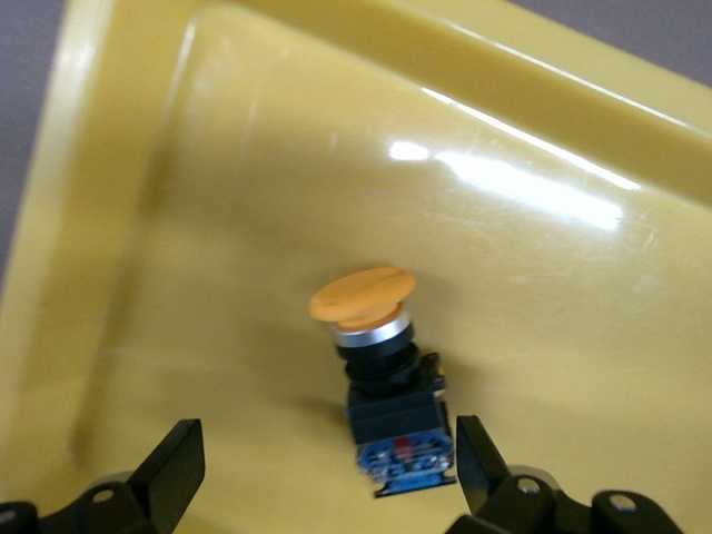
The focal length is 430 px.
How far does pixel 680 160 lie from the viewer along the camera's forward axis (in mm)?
138

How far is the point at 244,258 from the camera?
0.173m

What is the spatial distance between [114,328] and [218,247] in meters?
0.062

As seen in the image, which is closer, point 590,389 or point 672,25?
point 672,25

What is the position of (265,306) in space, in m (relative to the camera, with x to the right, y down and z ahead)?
(-0.038, 0.015, 0.177)

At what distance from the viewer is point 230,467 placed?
193 millimetres

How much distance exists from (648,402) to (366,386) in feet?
0.376

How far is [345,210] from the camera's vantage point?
0.166 m

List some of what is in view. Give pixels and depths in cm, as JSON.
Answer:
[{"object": "yellow-capped button", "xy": [383, 372], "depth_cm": 15.0}]

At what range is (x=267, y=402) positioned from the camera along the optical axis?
0.185 metres

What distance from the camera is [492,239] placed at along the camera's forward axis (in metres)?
0.162

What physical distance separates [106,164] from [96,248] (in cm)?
3.4

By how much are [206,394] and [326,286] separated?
76 millimetres

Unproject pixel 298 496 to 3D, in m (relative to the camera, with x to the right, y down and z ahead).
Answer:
(-0.027, 0.103, 0.193)

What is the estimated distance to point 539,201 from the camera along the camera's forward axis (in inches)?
6.21

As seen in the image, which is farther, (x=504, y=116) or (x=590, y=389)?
(x=590, y=389)

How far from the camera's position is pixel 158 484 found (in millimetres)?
116
